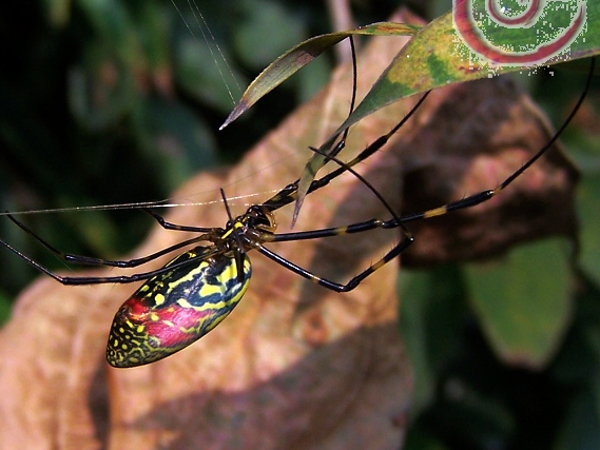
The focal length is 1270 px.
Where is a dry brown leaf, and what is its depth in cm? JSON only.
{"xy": [228, 382], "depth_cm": 14.5}
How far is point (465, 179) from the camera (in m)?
0.143
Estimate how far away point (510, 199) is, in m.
0.145
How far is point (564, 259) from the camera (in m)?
0.173
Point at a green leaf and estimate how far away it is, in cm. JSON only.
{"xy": [450, 58], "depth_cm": 10.1}
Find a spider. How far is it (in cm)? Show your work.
Position in the image: (227, 259)
Opposite edges: (66, 285), (581, 103)
Apparent span = √((581 − 66)² + (285 − 103)²) = 546 px
Real span ≈ 5.4 cm
Distance from the camera = focal length × real span ÷ apparent span = 1270 × 5.4 ÷ 546 = 12.6 cm
